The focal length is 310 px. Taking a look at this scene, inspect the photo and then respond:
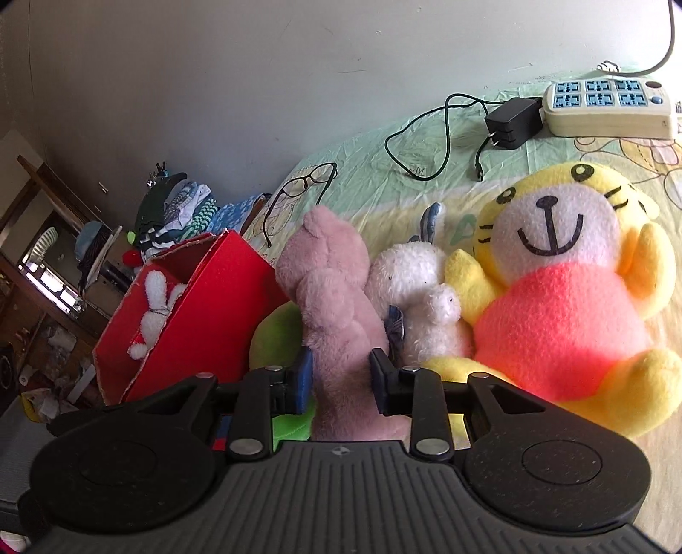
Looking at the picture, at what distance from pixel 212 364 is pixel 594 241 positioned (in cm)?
27.1

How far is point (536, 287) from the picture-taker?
0.132 meters

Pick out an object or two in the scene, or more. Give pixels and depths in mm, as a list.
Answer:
- large yellow tiger plush (567,298): 117 mm
- white bunny (156,307): 363 mm
- pink plush bear (333,307): 140 mm
- red cardboard box (205,315): 233 mm
- small white plush (420,294): 180 mm

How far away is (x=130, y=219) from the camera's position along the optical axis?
1.677m

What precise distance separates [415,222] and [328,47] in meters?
0.396

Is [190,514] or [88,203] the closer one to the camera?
[190,514]

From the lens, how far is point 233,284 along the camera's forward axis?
0.253 m

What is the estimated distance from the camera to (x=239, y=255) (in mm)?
259

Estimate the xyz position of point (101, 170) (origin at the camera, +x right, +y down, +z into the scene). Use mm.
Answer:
(-1312, -577, 1286)

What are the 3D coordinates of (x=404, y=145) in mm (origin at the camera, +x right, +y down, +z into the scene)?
(96, -204, 458)

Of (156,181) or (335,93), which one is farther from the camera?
(156,181)

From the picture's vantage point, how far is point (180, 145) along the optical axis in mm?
877

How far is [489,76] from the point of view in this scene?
1.304 feet

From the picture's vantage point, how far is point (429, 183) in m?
0.357

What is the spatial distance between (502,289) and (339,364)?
96 millimetres

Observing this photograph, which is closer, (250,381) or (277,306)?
(250,381)

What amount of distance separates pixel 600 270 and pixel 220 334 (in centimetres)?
26.1

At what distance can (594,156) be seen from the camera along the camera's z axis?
0.222m
